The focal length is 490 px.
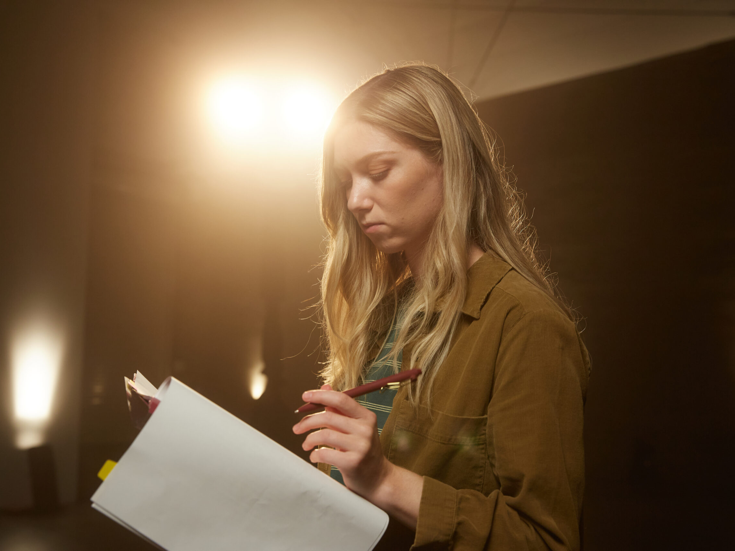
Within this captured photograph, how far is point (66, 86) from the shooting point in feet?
6.70

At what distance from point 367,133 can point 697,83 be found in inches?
60.1

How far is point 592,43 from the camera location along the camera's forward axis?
74.4 inches

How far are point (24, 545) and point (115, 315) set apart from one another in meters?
0.88

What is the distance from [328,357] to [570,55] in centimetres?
152

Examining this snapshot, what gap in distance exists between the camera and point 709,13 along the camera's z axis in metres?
1.76

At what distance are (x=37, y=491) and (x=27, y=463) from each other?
4.5 inches

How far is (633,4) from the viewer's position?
185cm

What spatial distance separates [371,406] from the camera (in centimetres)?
80

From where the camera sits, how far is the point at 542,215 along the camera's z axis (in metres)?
1.91

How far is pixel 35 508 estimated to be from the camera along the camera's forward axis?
1.88 m

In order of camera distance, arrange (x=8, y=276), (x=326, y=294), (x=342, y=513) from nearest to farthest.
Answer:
(x=342, y=513), (x=326, y=294), (x=8, y=276)

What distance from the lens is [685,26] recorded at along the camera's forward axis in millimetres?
1776

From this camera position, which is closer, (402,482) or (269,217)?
(402,482)

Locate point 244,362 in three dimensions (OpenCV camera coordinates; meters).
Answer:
(-0.50, 0.35, 2.01)

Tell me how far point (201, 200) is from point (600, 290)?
159cm

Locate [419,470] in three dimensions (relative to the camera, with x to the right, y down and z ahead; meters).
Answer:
(0.07, 0.26, 0.66)

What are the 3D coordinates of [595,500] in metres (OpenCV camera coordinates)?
(0.78, 0.77, 1.71)

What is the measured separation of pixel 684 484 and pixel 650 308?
0.57 m

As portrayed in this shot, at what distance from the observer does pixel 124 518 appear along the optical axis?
456 millimetres

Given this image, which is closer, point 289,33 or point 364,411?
point 364,411

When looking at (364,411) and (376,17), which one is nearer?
(364,411)

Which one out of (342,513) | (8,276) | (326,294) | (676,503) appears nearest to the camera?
(342,513)
